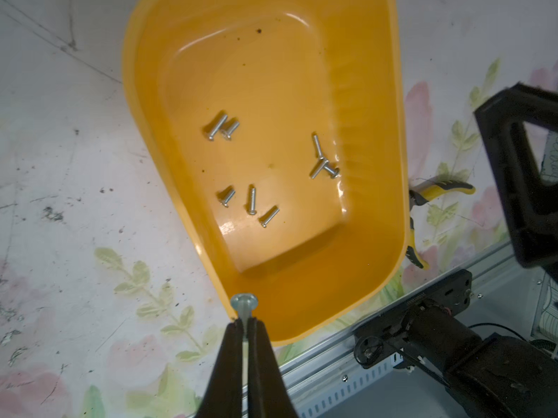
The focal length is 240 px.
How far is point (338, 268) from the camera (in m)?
0.243
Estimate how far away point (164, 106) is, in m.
0.177
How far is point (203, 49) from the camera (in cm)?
17.6
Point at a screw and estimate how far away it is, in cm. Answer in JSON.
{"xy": [223, 116], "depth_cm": 19.0}
